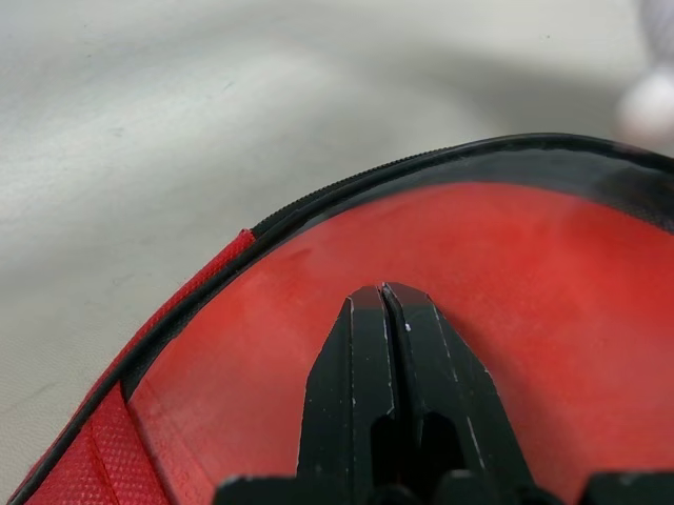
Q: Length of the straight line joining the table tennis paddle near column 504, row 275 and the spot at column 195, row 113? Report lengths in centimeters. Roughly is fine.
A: 17 centimeters
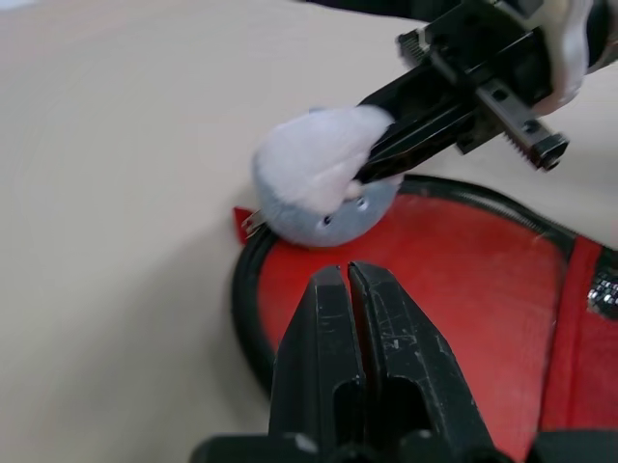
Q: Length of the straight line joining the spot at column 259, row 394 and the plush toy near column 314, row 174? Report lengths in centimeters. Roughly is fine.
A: 10 centimeters
